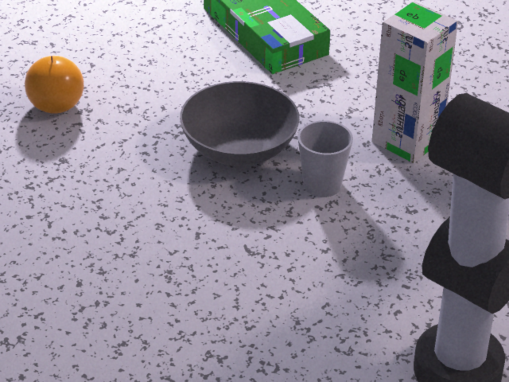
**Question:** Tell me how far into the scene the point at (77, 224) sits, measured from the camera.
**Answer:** 6 ft.

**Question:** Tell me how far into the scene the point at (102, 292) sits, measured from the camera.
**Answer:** 6 ft.

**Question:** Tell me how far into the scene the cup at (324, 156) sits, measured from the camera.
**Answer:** 6 ft.

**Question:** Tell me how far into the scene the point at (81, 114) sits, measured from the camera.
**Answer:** 6 ft.

